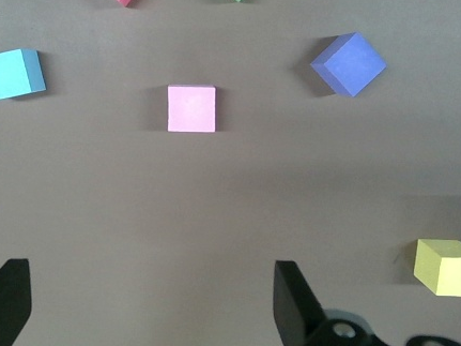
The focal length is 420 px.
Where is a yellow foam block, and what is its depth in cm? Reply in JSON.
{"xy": [448, 267], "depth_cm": 58.2}
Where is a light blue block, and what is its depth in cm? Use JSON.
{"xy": [11, 74], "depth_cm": 54.7}
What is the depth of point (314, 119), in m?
0.61
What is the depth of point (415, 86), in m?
0.60
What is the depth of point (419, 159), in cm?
61.8
